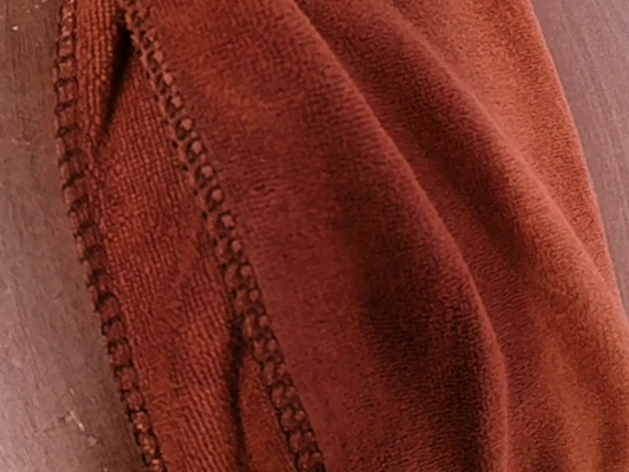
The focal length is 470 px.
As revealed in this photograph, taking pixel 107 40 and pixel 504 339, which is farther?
pixel 504 339

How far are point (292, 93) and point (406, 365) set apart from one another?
0.207 ft

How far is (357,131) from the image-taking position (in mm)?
93

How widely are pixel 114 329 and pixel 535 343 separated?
0.345ft

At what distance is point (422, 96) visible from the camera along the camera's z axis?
106mm

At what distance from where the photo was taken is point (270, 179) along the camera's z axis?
0.301 feet

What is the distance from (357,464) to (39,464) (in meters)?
0.069

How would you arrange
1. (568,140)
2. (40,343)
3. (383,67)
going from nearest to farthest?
(40,343), (383,67), (568,140)

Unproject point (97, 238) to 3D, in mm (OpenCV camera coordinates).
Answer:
(-42, 0, 85)

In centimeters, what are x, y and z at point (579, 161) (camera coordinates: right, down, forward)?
(8.2, -2.3, 12.9)

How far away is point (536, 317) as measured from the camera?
116mm

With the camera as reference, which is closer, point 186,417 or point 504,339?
point 186,417

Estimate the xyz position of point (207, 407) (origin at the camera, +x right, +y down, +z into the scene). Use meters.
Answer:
(-0.021, 0.033, 0.086)

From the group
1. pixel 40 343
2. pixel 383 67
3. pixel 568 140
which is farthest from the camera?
pixel 568 140

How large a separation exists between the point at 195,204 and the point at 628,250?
0.507 ft

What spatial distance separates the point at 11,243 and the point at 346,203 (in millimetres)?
69

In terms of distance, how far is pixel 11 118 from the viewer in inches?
3.26

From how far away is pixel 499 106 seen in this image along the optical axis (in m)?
0.123

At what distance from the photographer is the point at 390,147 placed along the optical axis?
0.095 metres

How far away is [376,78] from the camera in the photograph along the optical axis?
0.106 metres

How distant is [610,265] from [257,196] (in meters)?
0.115

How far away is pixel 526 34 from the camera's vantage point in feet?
0.414
